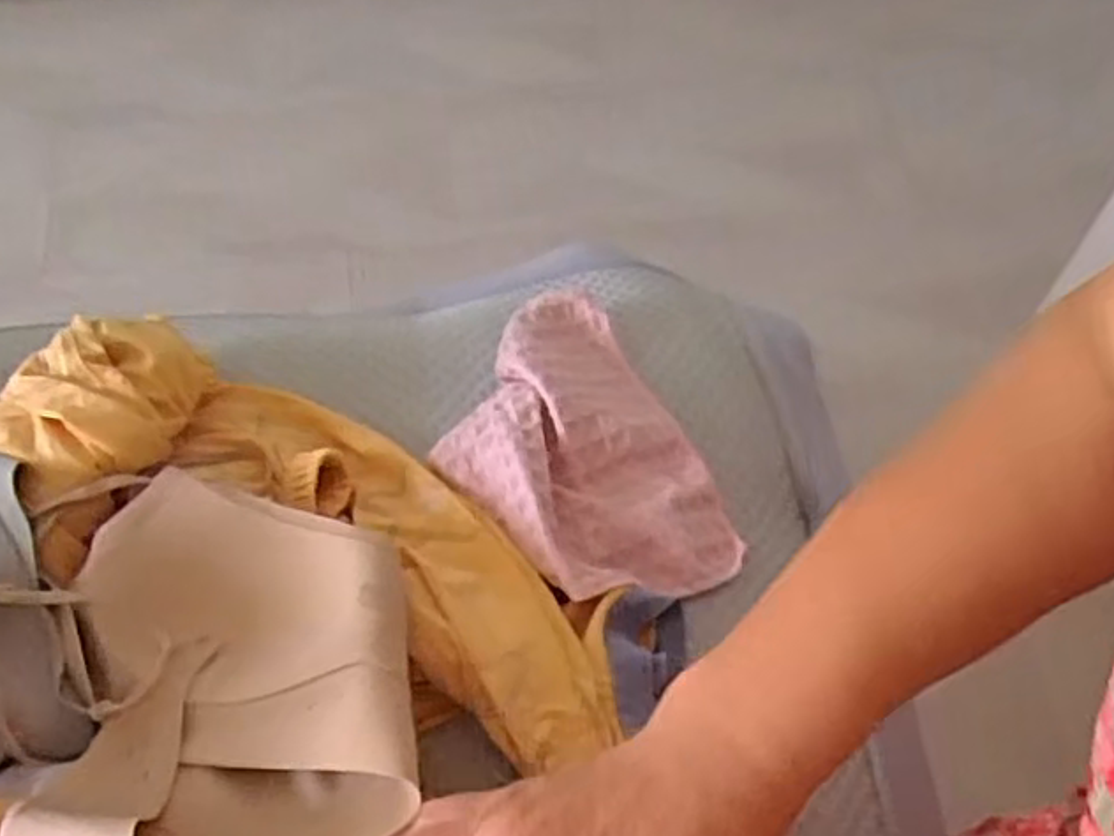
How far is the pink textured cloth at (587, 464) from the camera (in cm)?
58.2
